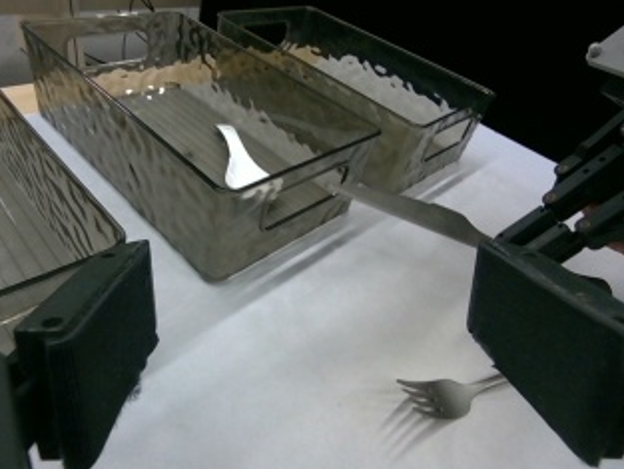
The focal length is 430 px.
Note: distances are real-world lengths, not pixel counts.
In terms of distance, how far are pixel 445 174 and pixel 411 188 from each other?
0.062m

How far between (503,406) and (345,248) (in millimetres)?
143

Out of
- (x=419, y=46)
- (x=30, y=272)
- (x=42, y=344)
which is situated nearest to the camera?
(x=42, y=344)

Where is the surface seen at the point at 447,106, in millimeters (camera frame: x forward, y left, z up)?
(475, -145, 137)

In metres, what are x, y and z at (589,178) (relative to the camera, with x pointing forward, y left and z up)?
(0.261, -0.159, 0.032)

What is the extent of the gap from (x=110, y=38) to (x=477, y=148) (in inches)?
16.16

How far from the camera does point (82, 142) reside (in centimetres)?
32.4

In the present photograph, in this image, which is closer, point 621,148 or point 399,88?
point 621,148

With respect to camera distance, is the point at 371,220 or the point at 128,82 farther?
the point at 128,82

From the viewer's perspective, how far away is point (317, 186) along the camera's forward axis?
336 millimetres

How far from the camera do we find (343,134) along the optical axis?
13.47 inches

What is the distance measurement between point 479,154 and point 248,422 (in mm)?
413

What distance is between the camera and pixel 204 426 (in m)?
0.207

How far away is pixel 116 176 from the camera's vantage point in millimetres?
305

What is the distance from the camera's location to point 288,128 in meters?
0.379

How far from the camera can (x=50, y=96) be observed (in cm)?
33.2

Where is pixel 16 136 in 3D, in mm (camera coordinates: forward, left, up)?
(245, 178, 59)

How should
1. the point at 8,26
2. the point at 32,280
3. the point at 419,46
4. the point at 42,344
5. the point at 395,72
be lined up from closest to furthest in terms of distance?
the point at 42,344, the point at 32,280, the point at 395,72, the point at 419,46, the point at 8,26

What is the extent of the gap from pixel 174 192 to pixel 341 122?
148 millimetres

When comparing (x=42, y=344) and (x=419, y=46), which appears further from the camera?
(x=419, y=46)

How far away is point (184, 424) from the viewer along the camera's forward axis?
0.205 meters

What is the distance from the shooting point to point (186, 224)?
26.2 cm

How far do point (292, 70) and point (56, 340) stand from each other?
1.253 feet
